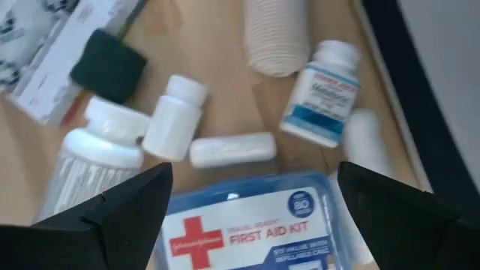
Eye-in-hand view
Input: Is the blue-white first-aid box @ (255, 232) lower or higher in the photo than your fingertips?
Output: Lower
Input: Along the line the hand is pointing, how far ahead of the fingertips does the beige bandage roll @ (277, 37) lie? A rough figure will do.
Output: 12 cm
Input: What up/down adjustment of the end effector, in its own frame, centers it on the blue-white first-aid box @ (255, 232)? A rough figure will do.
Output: 9 cm down
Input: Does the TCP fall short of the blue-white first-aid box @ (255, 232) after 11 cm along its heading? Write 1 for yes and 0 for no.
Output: 0
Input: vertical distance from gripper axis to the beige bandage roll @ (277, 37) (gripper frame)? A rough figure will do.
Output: 6 cm up
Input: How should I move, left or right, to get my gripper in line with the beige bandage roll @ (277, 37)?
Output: Right
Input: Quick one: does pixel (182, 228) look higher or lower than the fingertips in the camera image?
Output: Lower
